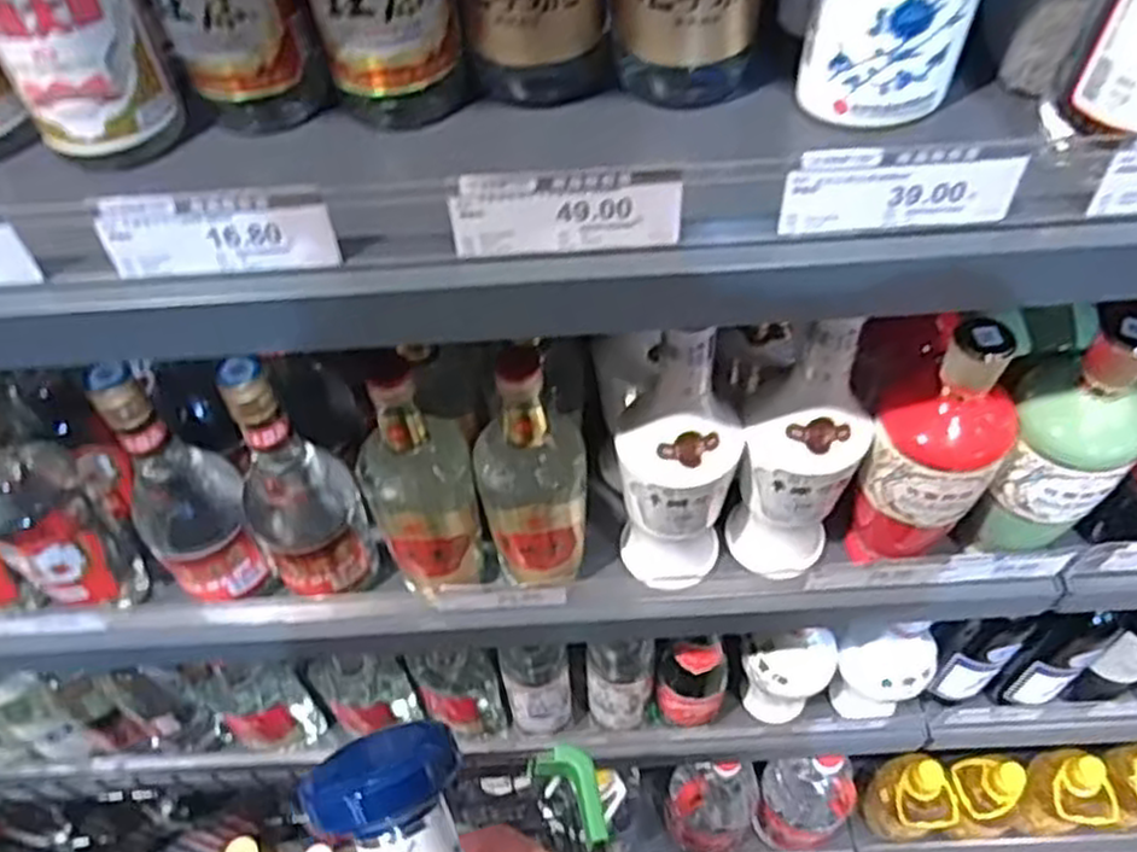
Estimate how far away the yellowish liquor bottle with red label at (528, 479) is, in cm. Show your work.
Endpoints: (530, 346), (528, 586)
Real size ≈ 16.5 cm
Size in the image = sqrt((530 - 528)^2 + (586 - 346)^2) = 240 px
Focal length ≈ 900 px
Depth = focal length * real size / size in the image = 900 * 16.5 / 240 = 61.9 cm
